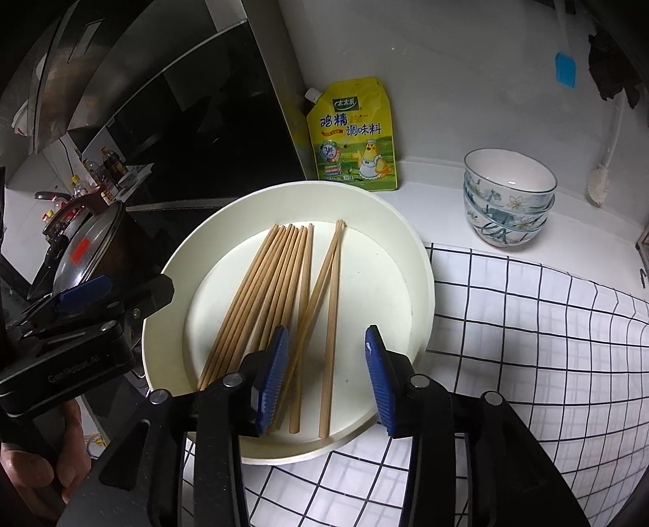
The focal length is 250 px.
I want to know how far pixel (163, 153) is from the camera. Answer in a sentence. That's 38.9 centimetres.
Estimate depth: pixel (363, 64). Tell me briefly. Roughly 23.9 centimetres from the viewpoint.
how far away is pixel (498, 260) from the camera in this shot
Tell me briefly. Close to 23.3 centimetres.
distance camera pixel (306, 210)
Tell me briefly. Somewhere near 30.5 centimetres.
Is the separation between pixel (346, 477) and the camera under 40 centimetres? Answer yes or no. yes
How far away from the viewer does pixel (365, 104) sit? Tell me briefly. About 28.4 centimetres from the camera.
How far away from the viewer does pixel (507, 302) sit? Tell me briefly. Approximately 21.9 centimetres.
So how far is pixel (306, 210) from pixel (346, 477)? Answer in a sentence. The distance is about 29.9 centimetres.
